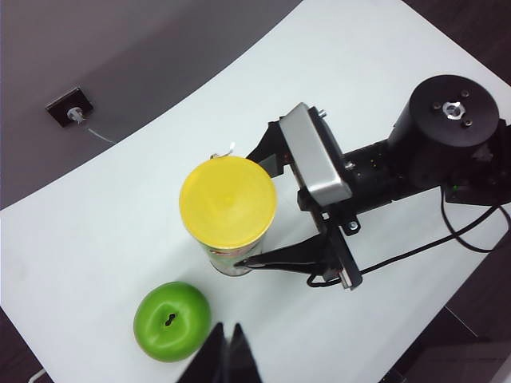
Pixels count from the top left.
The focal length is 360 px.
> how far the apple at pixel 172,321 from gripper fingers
30.3 centimeters
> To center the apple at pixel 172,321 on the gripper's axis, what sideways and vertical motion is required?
8.5 centimeters left, 21.5 centimeters down
